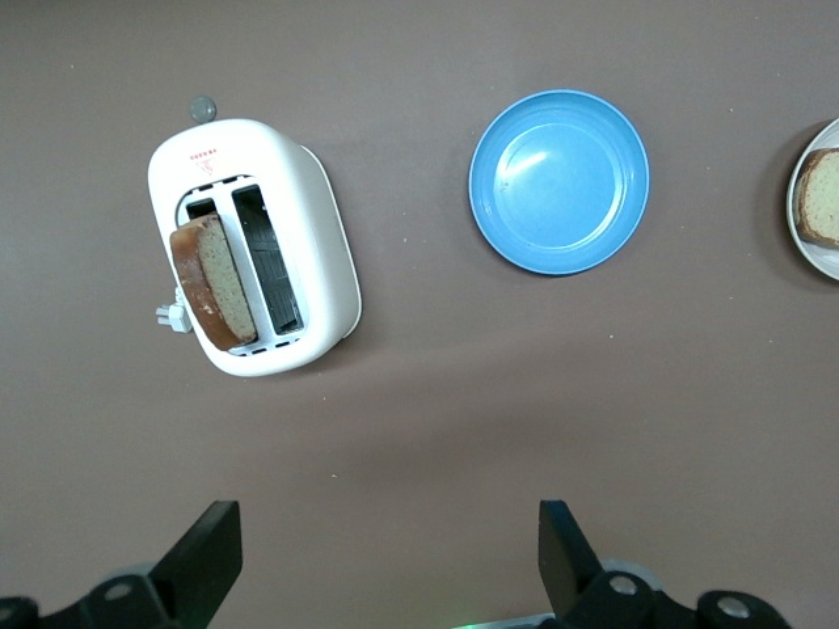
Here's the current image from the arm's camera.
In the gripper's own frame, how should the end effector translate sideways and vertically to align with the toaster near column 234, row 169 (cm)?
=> It's 14.9 centimetres to the left and 16.5 centimetres up in the gripper's frame.
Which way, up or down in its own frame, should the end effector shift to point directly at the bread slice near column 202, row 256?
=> Shift up.
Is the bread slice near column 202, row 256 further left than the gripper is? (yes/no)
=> Yes
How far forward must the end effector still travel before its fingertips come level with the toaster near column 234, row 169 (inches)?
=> That'd be 10.8 inches.
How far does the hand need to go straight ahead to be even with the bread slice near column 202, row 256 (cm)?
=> 22.1 centimetres.
